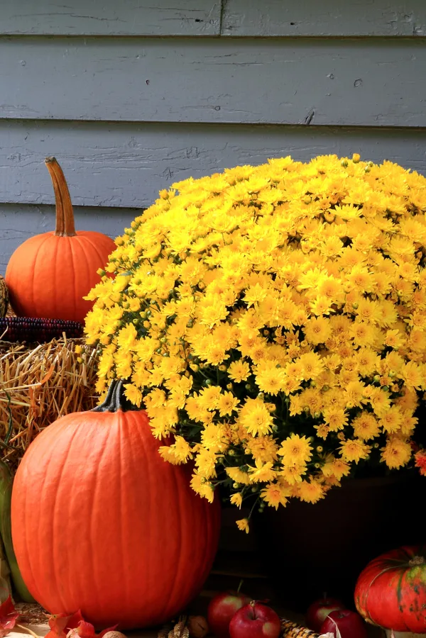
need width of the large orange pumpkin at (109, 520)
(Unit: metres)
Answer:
0.32 metres
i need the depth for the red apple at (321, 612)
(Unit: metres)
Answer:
1.37 metres
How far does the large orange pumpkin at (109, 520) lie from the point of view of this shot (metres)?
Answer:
1.37 metres
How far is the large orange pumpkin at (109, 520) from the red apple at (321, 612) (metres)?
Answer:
0.32 metres
